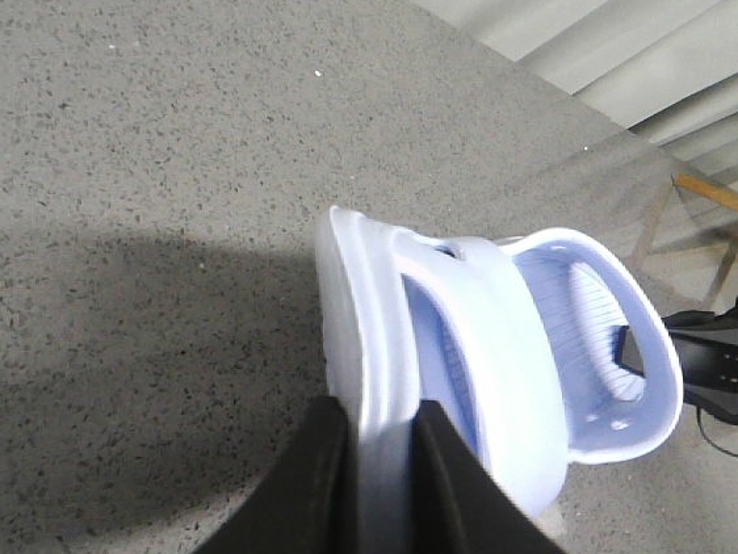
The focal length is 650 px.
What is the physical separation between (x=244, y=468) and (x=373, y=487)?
18.2 cm

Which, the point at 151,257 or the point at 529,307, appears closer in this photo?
the point at 529,307

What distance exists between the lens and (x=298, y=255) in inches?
12.95

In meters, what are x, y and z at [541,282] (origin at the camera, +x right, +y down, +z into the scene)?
(0.078, 0.003, 0.293)

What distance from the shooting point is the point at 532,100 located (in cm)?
64.3

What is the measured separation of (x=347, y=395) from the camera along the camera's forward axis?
10.7cm

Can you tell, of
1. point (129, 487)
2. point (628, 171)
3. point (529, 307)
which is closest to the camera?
point (529, 307)

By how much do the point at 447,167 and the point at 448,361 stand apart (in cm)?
32.4

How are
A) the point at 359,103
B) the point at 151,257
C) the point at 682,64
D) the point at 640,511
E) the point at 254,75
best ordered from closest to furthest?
the point at 151,257
the point at 254,75
the point at 359,103
the point at 640,511
the point at 682,64

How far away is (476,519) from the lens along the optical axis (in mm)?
78

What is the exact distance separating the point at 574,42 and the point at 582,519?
453 mm

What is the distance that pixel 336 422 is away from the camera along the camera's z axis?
0.334 ft

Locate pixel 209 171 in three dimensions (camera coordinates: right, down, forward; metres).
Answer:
(-0.075, -0.050, 0.304)

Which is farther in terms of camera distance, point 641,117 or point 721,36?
point 641,117

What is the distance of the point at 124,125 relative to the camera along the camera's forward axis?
10.95 inches

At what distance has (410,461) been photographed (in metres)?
0.101

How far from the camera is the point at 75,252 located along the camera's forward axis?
0.244 meters

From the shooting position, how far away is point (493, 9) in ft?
1.837

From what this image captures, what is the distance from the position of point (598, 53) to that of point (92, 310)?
0.595 meters

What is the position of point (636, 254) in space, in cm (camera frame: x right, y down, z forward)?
(29.6, -2.6, 71.5)

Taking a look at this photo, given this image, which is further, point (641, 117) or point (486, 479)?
point (641, 117)

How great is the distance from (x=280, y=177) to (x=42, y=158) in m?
0.119

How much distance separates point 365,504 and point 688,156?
3.252 feet
